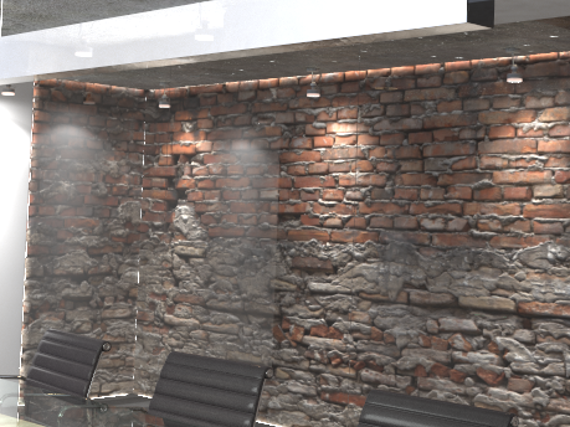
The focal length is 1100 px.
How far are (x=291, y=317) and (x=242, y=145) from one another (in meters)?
0.95

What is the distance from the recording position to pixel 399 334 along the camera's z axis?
4.95 metres

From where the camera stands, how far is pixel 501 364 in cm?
453

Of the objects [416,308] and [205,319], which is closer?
[416,308]

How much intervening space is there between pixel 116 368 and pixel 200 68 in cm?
183

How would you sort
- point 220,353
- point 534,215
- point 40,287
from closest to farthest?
point 534,215
point 220,353
point 40,287

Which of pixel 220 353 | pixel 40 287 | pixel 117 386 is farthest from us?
pixel 40 287

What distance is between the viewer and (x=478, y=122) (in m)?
4.64

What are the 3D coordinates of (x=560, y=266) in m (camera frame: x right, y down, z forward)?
(1.10, 0.21, 4.32)

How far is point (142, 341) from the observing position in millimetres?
6387

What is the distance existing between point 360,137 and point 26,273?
10.1 feet

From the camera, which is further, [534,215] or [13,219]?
[13,219]

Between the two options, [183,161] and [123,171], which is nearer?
[183,161]

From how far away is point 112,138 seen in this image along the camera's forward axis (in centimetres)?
667

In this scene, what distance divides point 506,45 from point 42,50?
7.66 feet

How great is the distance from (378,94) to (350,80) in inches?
7.8

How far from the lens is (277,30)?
2152 mm

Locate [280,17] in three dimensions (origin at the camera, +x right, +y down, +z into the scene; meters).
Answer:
(-0.01, -0.38, 2.15)

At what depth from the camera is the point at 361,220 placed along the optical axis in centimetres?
514

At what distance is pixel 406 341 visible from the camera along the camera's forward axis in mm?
4914

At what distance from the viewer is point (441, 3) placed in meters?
1.84

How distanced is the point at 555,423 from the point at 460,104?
4.59 ft

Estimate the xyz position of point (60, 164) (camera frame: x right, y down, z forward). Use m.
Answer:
(-1.41, -0.31, 7.09)
